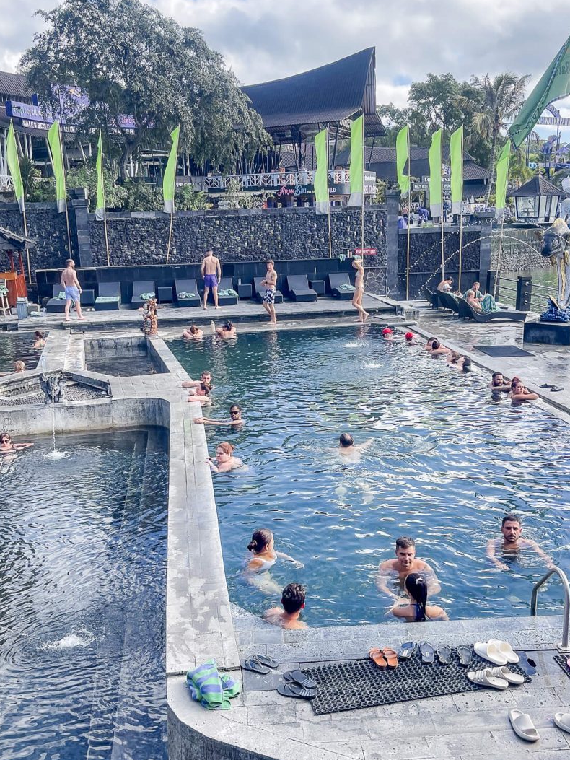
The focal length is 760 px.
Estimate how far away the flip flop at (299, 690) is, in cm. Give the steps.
Edge pixels: (276, 689), (317, 693)
Actual size ≈ 30.2 cm
Size in the image = √((317 - 276)² + (693 - 689)²) = 41 px
Distance from the camera = focal length × actual size / size in the image = 760 × 30.2 / 41 = 559.8 cm
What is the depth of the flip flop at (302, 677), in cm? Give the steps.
Edge pixels: (284, 672), (317, 684)
Actual size ≈ 26.9 cm
Size in the image = √((317 - 284)² + (684 - 672)²) = 35 px
Distance from the camera = focal length × actual size / size in the image = 760 × 26.9 / 35 = 584.1 cm
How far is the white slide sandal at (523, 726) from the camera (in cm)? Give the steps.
Edge pixels: (513, 709), (532, 743)
Actual size ≈ 25.9 cm
Size in the image = √((532 - 513)² + (743 - 709)²) = 39 px
Distance from the camera = focal length × actual size / size in the image = 760 × 25.9 / 39 = 504.7 cm
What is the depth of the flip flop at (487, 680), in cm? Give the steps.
Edge pixels: (466, 673), (507, 681)
Actual size ≈ 31.8 cm
Size in the image = √((507 - 466)² + (681 - 673)²) = 42 px
Distance from the camera = focal length × actual size / size in the image = 760 × 31.8 / 42 = 575.4 cm
